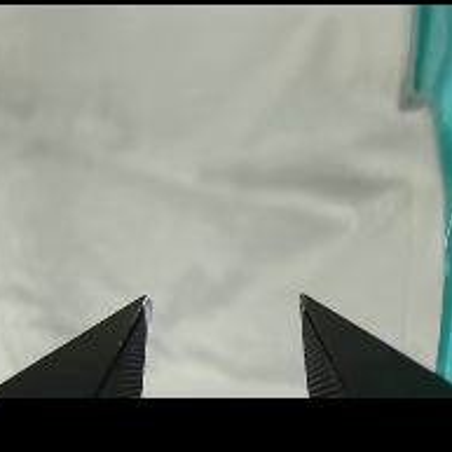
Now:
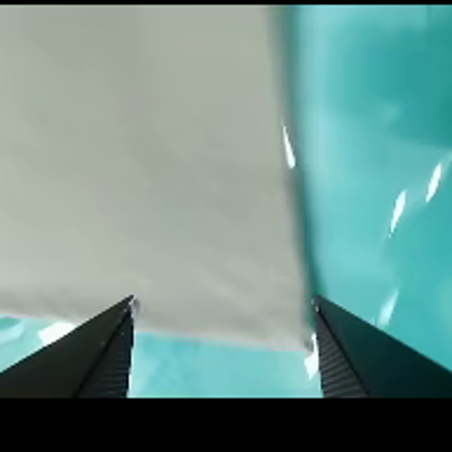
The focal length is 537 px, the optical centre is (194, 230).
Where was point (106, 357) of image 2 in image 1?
on the gripper
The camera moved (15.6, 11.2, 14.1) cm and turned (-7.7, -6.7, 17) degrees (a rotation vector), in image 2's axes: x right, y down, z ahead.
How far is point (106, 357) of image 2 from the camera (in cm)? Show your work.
Same point in image 1: it moves with the camera, so can't triangulate
Depth by eye ≈ 13.8 cm
